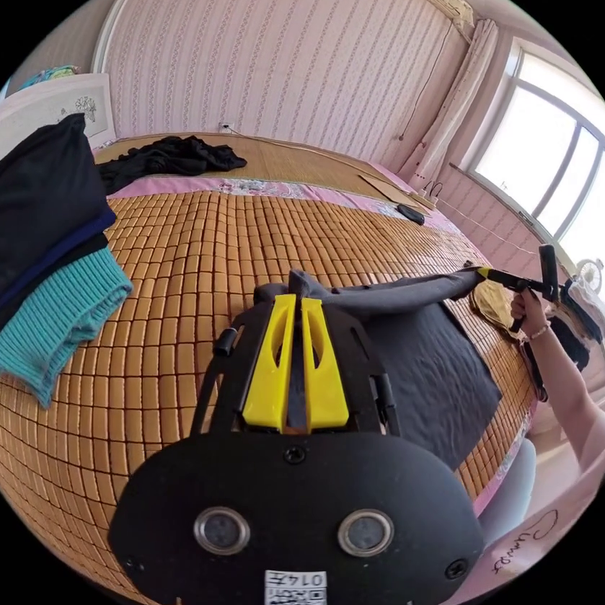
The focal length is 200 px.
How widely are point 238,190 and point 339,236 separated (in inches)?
12.80

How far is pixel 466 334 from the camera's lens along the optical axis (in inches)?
15.51

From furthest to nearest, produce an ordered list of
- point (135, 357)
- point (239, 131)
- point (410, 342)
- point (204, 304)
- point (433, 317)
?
point (239, 131), point (433, 317), point (410, 342), point (204, 304), point (135, 357)

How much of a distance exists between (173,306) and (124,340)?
0.276 ft

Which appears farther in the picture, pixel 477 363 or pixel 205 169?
pixel 205 169

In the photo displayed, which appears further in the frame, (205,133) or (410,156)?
(410,156)

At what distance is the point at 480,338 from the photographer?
16.13 inches

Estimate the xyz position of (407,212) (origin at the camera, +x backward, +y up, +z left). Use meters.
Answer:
(-0.796, 0.406, -0.478)

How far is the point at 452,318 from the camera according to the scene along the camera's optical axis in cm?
41.5

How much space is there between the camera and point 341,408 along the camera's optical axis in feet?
0.21

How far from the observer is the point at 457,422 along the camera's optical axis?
0.26 metres

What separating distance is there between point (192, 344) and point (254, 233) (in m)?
0.27

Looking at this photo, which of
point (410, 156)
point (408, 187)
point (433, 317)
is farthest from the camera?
point (410, 156)

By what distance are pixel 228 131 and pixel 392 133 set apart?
1.37m

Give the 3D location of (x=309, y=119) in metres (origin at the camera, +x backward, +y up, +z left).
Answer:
(-1.114, 1.335, -0.054)

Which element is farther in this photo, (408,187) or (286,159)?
(408,187)

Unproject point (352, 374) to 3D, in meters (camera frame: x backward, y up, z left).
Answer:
(-0.076, -0.028, -0.019)

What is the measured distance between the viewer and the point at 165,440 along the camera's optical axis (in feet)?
0.51

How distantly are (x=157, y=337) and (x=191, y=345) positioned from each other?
49 millimetres

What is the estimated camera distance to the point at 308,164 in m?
0.88

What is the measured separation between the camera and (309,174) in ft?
2.53

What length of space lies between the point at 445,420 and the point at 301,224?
1.685 ft

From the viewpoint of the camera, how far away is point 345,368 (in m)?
0.08
